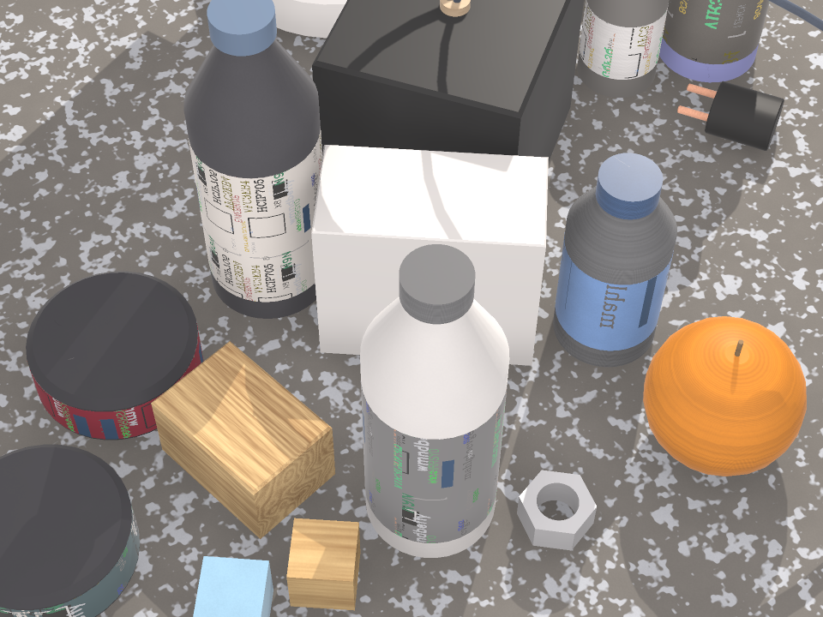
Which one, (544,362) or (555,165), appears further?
(555,165)

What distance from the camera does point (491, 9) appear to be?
0.79 meters

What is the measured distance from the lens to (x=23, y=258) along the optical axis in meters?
0.84

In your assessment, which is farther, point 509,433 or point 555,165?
point 555,165

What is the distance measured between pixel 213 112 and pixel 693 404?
25.8 centimetres

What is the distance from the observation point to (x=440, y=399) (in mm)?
629

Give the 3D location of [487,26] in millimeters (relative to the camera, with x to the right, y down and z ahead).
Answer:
(38, -142, 778)

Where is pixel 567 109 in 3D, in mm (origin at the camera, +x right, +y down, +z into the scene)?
(90, -115, 893)

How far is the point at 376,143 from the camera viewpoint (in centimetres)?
79.4

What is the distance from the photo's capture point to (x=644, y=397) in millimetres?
746

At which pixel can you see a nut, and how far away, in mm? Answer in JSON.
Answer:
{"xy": [561, 492], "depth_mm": 745}

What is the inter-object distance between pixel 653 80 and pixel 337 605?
1.265 feet

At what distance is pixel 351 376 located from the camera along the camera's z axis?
79.5cm

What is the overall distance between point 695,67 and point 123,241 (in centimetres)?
34.8

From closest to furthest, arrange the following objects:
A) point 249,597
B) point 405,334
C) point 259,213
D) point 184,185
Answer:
point 405,334 → point 249,597 → point 259,213 → point 184,185

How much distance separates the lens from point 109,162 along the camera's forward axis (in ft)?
2.89

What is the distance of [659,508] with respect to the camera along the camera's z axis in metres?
0.75

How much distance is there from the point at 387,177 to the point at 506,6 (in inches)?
4.62

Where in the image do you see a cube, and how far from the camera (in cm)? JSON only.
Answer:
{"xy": [323, 564], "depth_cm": 69.8}
